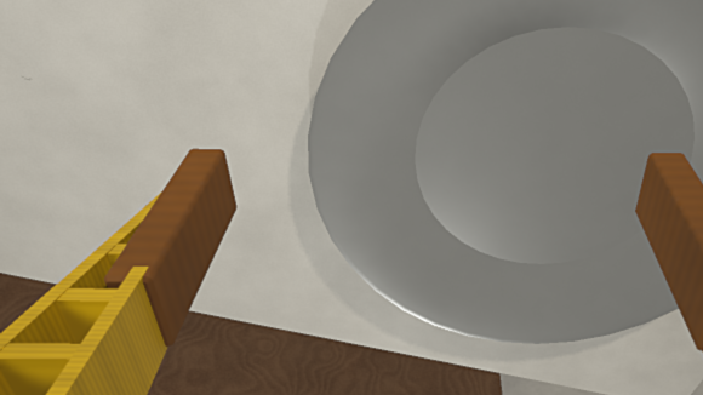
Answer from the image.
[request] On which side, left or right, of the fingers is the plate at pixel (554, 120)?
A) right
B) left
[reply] A
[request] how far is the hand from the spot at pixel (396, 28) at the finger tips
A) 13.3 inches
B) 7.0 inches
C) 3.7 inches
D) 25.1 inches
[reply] B
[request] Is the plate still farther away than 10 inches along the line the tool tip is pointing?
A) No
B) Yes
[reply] A
